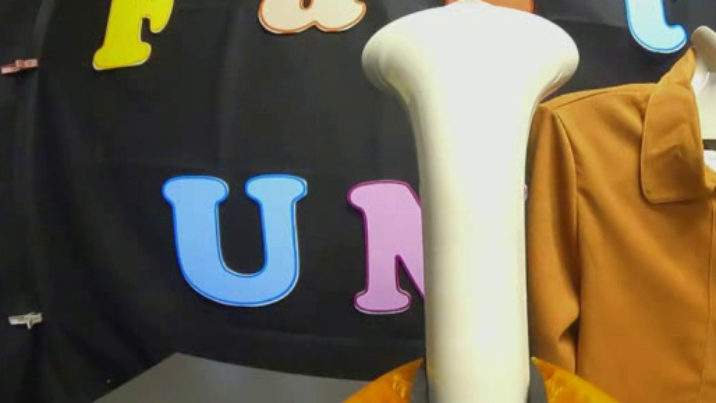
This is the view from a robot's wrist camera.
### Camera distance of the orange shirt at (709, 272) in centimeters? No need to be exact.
34cm

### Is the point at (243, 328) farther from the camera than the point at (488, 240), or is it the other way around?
the point at (243, 328)

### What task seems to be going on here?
It isn't clear, but the gripper may be holding or approaching the white flared object in front of a clothing display.

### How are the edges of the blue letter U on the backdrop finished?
It has a darker blue line running just inside its edge, with a thin pale rim around the outside.

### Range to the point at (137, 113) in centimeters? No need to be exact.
94cm

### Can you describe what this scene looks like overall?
A white, flared object stands upright in front of a black fabric backdrop decorated with colorful letters. To the right hangs a tan-orange garment with a collar, and a grey surface shows at the bottom. Amber-colored pieces sit on either side of the white object's base.

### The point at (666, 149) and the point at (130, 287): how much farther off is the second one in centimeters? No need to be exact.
62cm

